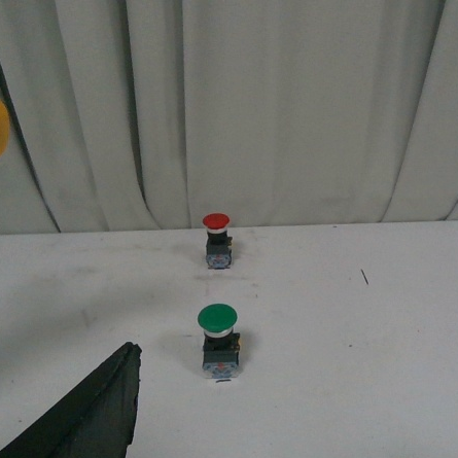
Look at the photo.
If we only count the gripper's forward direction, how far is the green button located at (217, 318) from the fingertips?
23.8 centimeters

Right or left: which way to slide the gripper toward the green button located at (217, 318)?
left

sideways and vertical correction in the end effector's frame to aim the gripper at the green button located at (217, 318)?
left 4.8 centimeters, then down 18.7 centimeters

